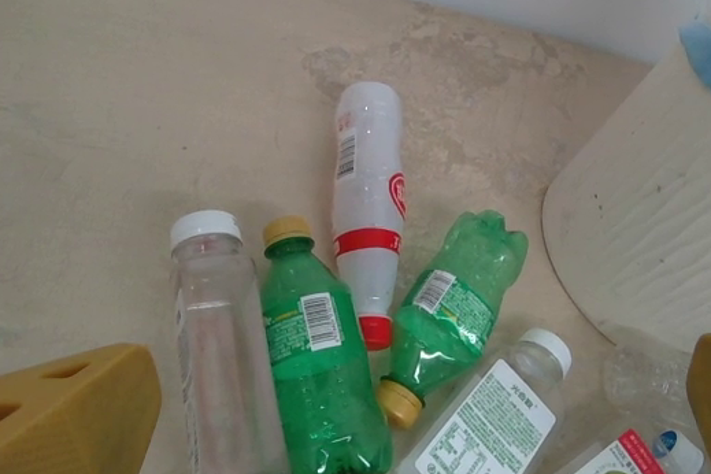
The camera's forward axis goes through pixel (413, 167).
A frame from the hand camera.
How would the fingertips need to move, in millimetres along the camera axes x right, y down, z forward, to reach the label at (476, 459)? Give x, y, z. [35, 135, 214]
